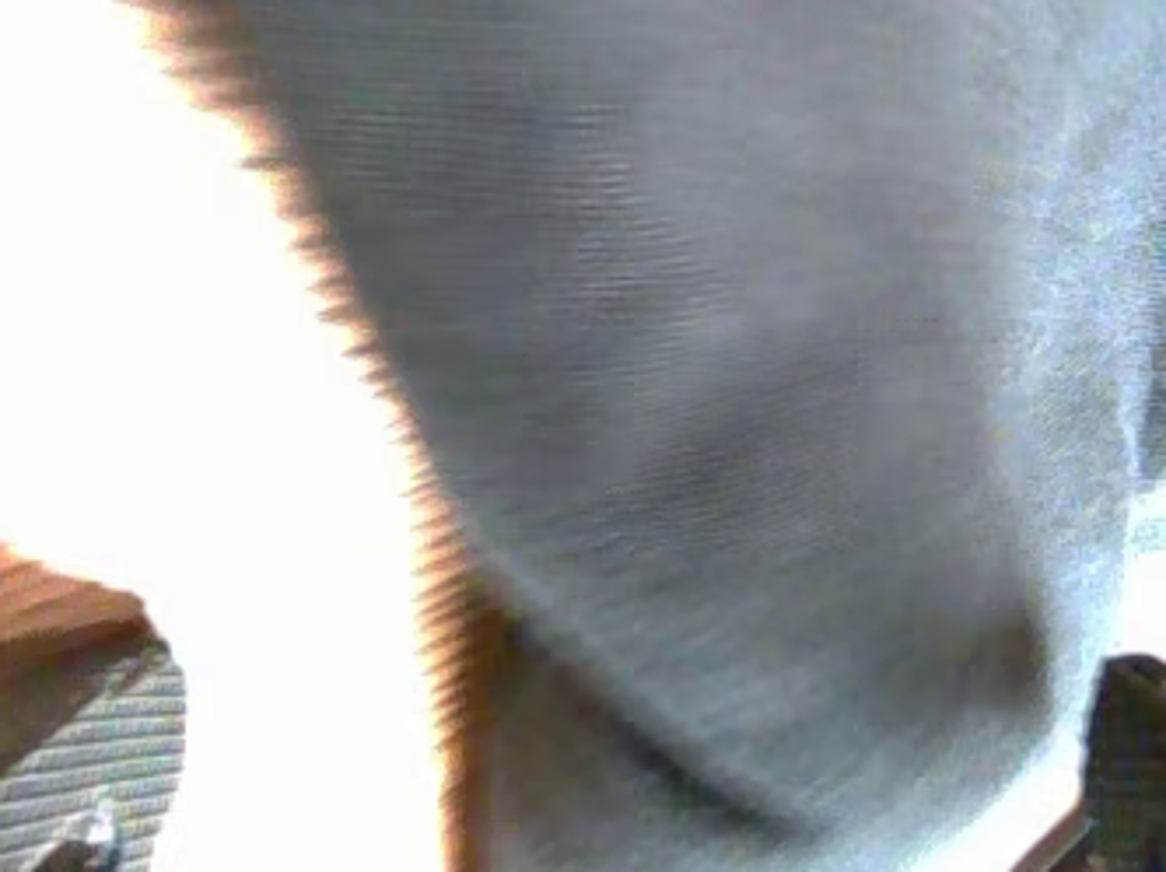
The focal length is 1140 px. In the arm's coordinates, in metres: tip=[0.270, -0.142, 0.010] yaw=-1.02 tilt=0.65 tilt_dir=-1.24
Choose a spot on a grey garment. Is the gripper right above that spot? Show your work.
Grey garment: at (1097, 141)
Going straight down, the gripper lands at: (519, 567)
Error right in the picture ≈ 0.073 m
Error up in the picture ≈ 0.025 m
Picture right, in the arm's axes = (cos(yaw), sin(yaw)) = (cos(-1.02), sin(-1.02)) = (0.523, -0.852)
Picture up, in the arm's axes = (-sin(yaw), cos(yaw)) = (0.852, 0.523)
Move = error right × picture right + error up × picture up = 0.073 × (0.523, -0.852) + 0.025 × (0.852, 0.523) = (0.059, -0.049) m
Target = tip + move = (0.270, -0.142) + (0.059, -0.049) = (0.329, -0.191) m
Distance to move = √(0.059² + (-0.049)²) = 0.077 m
Lined up (within 0.02 m)? 0.077 ≥ 0.02, so no
